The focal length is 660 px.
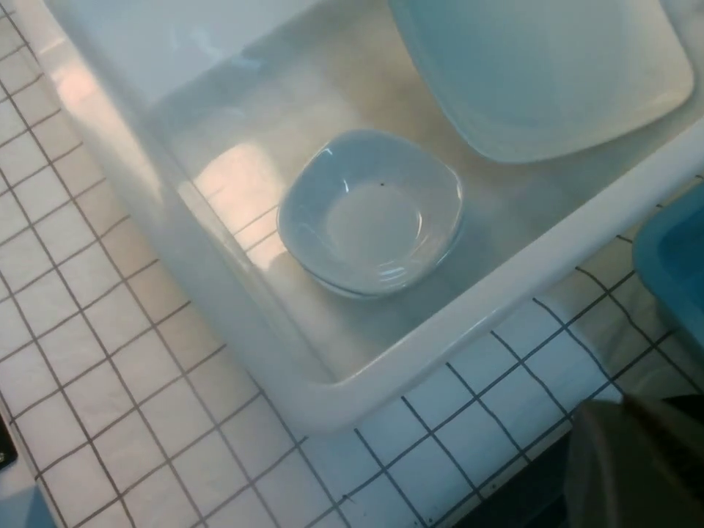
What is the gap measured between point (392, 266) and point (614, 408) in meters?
0.375

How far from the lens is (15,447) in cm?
48.8

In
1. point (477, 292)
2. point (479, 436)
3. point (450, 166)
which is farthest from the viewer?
point (450, 166)

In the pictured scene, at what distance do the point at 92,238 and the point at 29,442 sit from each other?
16.4 centimetres

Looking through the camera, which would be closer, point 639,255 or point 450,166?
point 639,255

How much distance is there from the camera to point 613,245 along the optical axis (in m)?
0.481

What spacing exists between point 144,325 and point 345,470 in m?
0.191

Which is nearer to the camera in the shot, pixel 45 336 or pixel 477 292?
pixel 477 292

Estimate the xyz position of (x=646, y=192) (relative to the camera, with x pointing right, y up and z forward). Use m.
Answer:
(0.154, 0.037, 0.344)

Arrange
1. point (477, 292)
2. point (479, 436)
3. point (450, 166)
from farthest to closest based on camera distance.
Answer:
point (450, 166) > point (479, 436) > point (477, 292)

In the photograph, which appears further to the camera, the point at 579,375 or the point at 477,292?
the point at 579,375

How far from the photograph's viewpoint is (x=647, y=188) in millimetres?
344

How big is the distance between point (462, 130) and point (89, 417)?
354 mm

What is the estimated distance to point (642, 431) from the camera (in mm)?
96

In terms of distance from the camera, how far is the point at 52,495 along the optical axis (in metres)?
0.470

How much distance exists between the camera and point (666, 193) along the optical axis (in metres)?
0.347

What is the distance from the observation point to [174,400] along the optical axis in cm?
48.4

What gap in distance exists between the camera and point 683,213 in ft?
1.308

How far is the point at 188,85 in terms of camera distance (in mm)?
596

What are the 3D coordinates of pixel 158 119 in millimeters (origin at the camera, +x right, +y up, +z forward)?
(-168, 125, 589)

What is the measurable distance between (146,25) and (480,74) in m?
0.271

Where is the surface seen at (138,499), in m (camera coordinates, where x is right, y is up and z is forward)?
(-0.145, -0.161, 0.459)

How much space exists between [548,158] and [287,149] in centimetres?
21.1
